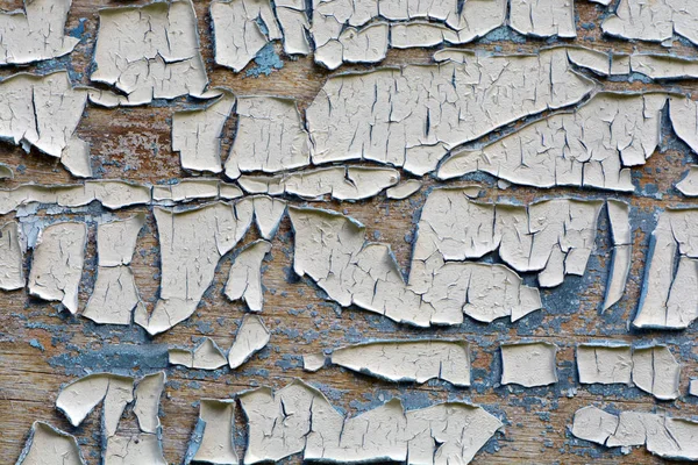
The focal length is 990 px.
Query: Estimate the actual length of the paint chip near 408,360.
[1] 80 mm
[2] 39 mm
Result: [2] 39 mm
Query: Could you tell me how long the paint flake near 434,107 is in the real world?
[1] 171 mm
[2] 81 mm
Result: [2] 81 mm
